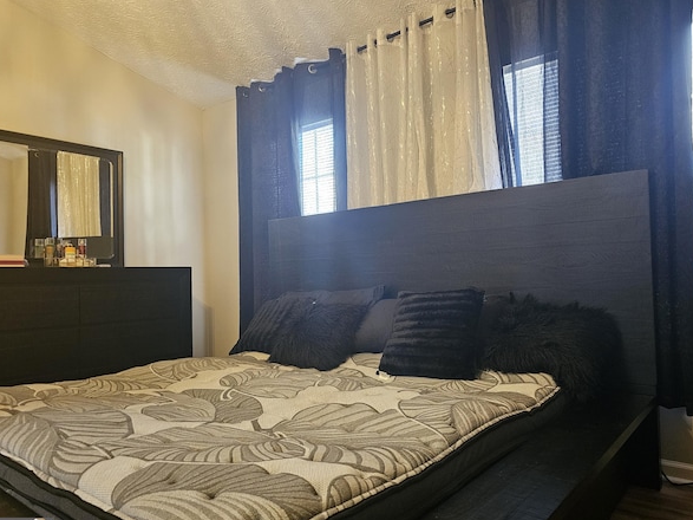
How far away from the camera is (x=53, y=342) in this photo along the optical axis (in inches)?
103

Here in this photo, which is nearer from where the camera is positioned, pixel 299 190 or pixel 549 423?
pixel 549 423

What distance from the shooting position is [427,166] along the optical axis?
2592 millimetres

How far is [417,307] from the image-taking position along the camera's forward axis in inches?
76.5

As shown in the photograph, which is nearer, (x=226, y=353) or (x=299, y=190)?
(x=299, y=190)

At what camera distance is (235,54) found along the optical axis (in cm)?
317

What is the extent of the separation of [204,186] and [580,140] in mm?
2810

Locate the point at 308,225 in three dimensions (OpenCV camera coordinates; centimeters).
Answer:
(-22, -21, 296)

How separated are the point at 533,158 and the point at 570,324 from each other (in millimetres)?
847

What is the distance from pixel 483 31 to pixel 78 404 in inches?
87.6

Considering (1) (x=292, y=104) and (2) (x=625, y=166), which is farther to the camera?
(1) (x=292, y=104)

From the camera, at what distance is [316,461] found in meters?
0.89

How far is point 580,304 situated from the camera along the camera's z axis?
2.01m

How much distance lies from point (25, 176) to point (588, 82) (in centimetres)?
308

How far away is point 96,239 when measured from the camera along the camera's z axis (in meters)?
3.29

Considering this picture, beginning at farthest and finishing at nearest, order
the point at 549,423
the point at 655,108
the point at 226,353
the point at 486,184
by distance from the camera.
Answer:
the point at 226,353 → the point at 486,184 → the point at 655,108 → the point at 549,423

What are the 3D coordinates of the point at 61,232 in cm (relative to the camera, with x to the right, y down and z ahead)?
(-178, -17, 313)

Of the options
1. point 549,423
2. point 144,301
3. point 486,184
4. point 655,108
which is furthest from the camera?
point 144,301

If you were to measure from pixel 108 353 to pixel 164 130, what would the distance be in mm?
1723

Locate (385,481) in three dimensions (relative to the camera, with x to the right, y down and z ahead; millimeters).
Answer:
(66, 374, 843)

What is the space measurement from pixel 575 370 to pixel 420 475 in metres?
0.94

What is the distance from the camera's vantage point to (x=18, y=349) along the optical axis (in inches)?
97.8

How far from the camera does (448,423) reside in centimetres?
113
